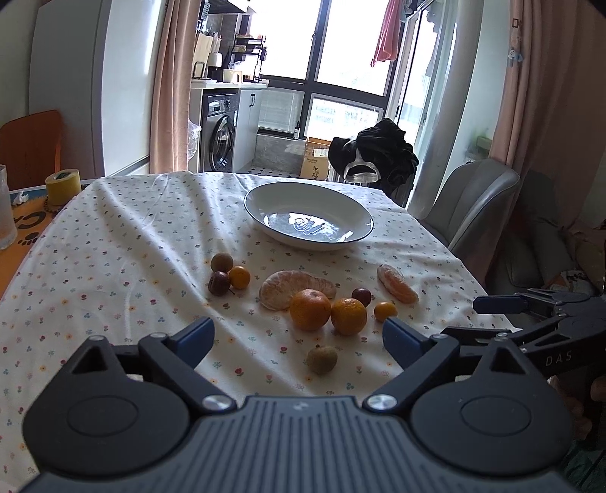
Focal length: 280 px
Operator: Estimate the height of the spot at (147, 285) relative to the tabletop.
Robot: about 0.0 centimetres
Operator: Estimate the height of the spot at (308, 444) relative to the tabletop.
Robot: about 16.7 centimetres
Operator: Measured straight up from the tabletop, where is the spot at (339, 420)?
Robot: about 16.6 centimetres
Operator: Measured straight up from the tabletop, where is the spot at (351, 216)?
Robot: about 2.1 centimetres
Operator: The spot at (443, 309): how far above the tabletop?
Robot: about 0.0 centimetres
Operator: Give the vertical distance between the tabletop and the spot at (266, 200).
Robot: about 2.2 centimetres
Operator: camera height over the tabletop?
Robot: about 22.4 centimetres
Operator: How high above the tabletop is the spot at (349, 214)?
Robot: about 2.1 centimetres
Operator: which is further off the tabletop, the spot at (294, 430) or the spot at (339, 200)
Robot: the spot at (294, 430)
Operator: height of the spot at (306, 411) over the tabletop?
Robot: about 16.3 centimetres
